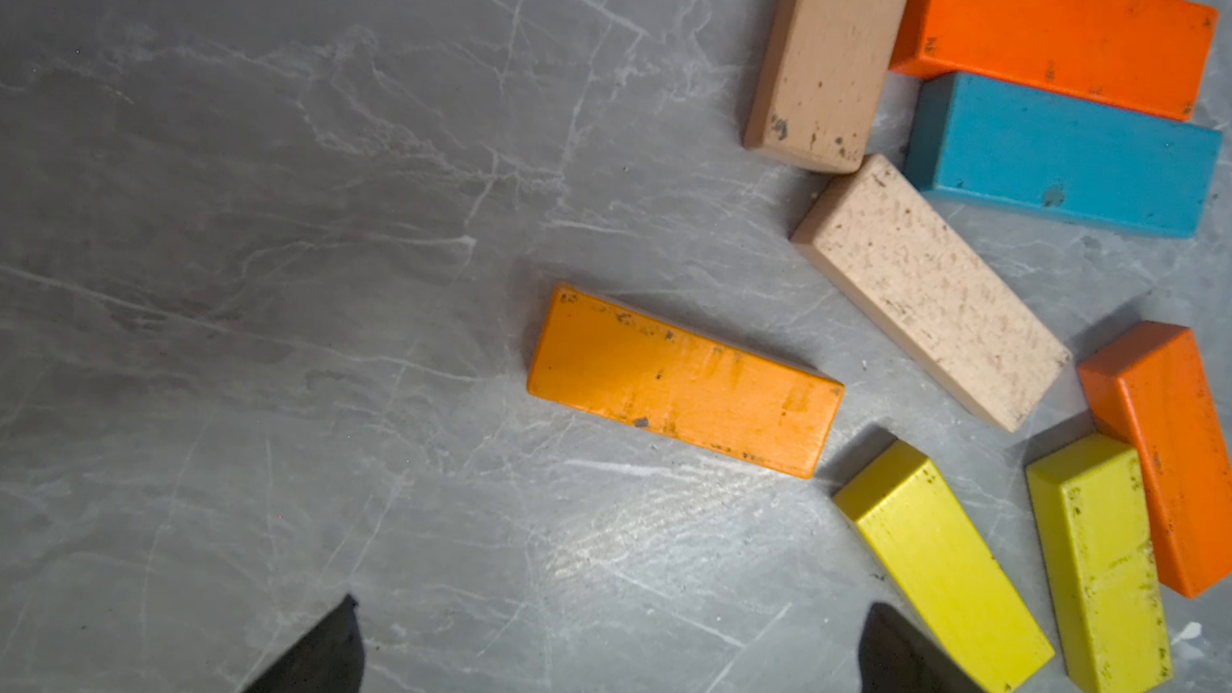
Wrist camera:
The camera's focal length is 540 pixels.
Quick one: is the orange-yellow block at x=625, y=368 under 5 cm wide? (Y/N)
Y
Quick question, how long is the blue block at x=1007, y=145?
approximately 9.0 cm
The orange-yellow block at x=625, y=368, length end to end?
approximately 8.5 cm
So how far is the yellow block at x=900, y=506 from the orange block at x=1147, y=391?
approximately 8.6 cm
